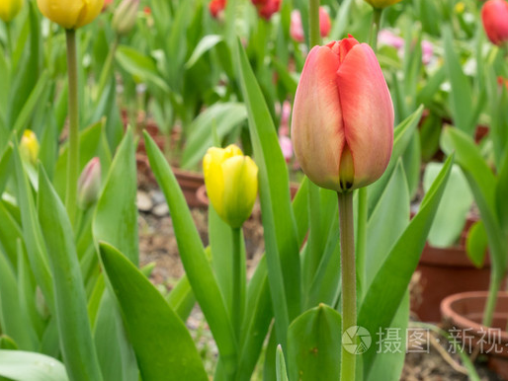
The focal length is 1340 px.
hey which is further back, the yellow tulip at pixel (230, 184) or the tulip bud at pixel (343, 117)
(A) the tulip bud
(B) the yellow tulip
B
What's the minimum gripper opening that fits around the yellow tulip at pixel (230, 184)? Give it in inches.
1.1in
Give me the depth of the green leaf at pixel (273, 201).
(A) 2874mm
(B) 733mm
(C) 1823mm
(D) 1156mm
B
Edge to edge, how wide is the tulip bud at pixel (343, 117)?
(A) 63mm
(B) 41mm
B
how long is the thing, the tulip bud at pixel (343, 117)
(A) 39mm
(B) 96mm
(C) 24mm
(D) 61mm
D
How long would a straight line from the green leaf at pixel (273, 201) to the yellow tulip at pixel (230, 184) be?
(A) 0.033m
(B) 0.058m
A
